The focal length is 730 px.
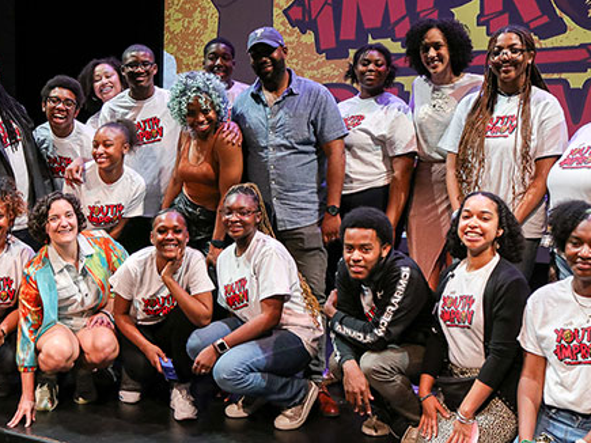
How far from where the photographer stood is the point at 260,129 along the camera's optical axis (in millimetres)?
3635

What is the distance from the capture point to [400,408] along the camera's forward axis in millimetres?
2960

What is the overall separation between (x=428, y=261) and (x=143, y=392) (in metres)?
1.61

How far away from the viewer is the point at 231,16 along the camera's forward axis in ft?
18.1

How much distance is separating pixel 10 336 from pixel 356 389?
1.82m

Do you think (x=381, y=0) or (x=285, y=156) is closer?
(x=285, y=156)

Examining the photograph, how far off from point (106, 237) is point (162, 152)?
2.07ft

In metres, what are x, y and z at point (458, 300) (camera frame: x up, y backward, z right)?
(-0.30, -2.78, 0.61)

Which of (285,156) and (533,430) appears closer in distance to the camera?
(533,430)

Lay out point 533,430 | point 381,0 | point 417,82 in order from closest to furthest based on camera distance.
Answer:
point 533,430, point 417,82, point 381,0

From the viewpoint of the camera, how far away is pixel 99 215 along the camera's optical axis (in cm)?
386

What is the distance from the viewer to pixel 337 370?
3.29m

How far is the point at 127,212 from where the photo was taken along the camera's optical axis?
153 inches

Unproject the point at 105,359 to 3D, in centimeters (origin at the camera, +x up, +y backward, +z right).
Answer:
(-67, -349, -92)

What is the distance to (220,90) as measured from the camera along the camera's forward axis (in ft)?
11.8

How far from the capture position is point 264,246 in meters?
3.29

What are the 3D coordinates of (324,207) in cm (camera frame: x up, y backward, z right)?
(7, -376, 15)

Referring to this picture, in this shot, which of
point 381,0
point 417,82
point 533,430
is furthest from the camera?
point 381,0

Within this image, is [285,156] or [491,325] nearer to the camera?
[491,325]

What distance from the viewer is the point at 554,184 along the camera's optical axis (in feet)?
9.68

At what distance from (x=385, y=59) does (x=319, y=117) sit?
1.63 feet

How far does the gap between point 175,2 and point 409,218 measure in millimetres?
2968

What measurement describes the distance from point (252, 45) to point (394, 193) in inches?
41.5
